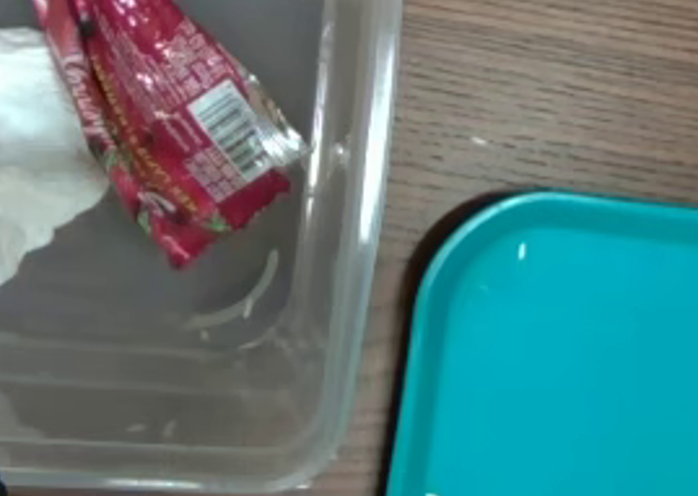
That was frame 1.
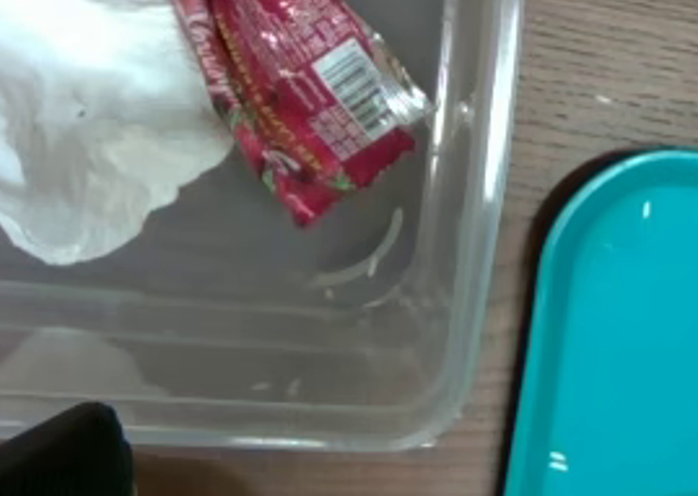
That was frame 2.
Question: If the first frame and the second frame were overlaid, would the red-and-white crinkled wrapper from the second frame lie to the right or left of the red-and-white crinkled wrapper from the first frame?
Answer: right

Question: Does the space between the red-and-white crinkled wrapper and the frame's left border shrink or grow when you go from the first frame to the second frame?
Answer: grow

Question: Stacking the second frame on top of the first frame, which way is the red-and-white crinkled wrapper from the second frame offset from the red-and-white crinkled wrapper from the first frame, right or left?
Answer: right

